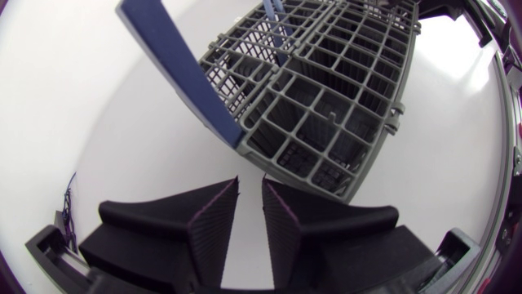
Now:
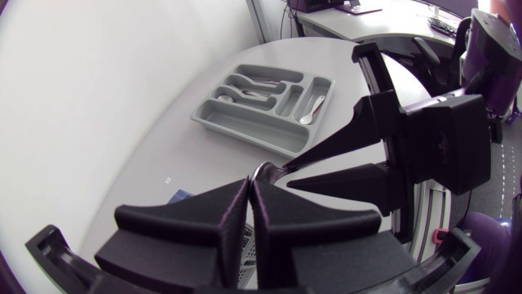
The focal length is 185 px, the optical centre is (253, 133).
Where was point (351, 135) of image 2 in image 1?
moved
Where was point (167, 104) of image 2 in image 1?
out of view
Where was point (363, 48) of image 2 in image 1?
moved
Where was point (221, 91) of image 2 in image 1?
out of view
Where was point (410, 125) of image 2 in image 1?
moved
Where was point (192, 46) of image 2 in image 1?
out of view
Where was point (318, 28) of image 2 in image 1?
out of view
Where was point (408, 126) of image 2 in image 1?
moved
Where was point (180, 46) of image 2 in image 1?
out of view
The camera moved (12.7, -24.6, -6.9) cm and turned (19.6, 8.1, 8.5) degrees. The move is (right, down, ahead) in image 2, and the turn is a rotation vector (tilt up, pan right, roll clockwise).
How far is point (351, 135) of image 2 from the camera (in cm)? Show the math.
In image 1: it moved, so can't triangulate
Estimated depth ≈ 10.6 cm
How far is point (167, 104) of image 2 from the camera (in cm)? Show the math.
In image 1: out of view, so can't triangulate
Estimated depth ≈ 74.0 cm
